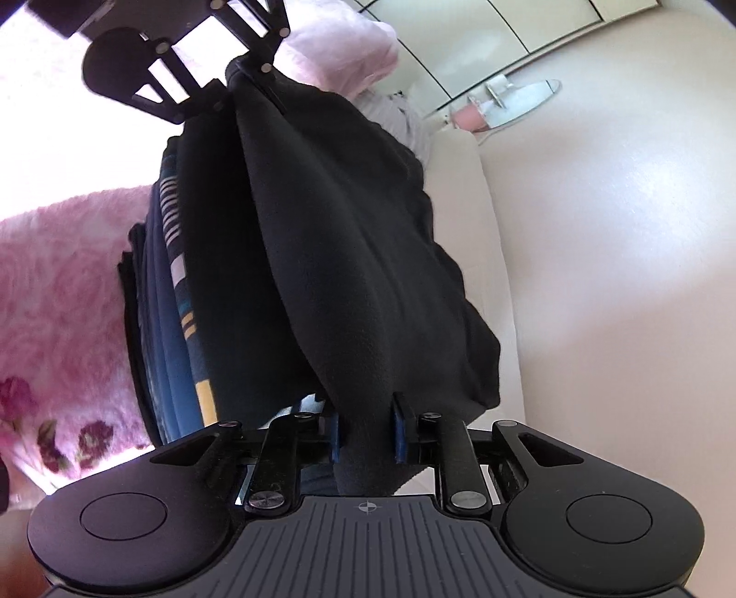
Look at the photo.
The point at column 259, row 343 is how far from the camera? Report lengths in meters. 0.190m.
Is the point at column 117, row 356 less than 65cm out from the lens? Yes
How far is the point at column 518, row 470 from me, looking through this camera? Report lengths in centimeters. 7.0cm or so.
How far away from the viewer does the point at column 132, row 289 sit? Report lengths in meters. Around 0.376m.
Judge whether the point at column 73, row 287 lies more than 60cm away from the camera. No
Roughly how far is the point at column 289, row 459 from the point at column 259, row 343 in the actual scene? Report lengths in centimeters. Roughly 12.5cm.
